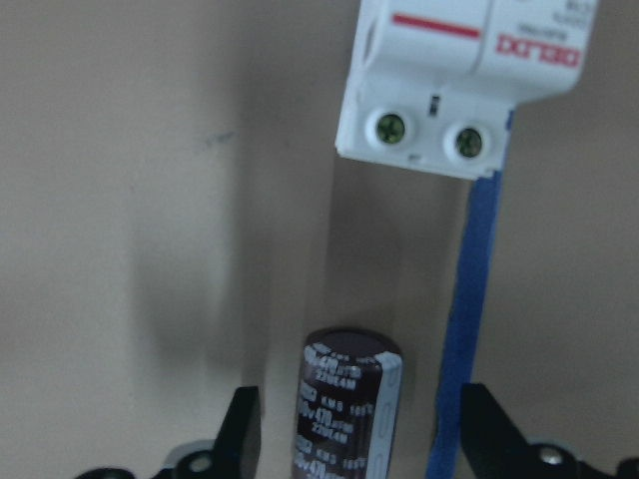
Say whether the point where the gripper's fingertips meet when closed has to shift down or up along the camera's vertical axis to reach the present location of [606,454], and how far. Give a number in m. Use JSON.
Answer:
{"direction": "down", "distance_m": 0.020}

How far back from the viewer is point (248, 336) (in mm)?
153

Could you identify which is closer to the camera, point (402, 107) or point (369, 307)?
point (402, 107)

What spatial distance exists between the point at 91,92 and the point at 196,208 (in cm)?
4.6

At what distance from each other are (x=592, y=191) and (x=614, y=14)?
54mm

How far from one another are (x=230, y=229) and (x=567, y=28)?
10.4cm

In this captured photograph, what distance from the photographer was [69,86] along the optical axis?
0.14 metres

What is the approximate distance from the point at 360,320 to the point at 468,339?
0.123 ft

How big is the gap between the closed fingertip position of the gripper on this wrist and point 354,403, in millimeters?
36

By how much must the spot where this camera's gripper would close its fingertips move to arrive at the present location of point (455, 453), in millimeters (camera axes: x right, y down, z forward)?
(35, 18, 4)

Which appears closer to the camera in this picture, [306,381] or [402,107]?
[402,107]

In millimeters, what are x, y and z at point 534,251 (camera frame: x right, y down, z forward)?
(69, 4, 152)

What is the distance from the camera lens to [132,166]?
14.2cm

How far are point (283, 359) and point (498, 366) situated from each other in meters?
0.07

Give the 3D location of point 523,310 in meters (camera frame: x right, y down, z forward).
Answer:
(0.067, 0.024, 0.156)

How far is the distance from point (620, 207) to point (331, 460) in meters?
0.12

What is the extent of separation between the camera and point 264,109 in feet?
0.46

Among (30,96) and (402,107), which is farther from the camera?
(30,96)

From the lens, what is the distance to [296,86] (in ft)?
0.46

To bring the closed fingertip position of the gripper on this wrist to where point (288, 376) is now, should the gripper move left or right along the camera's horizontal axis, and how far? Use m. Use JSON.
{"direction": "left", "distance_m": 0.024}

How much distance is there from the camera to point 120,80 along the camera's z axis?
137mm

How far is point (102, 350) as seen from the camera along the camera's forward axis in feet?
0.50

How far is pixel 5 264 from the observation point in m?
0.14

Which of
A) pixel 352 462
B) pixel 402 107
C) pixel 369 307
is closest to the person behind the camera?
pixel 402 107

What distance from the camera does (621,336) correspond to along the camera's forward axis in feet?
0.52

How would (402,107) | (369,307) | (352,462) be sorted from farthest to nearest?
(369,307), (352,462), (402,107)

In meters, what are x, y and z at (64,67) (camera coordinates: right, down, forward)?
(-0.077, -0.051, 0.136)
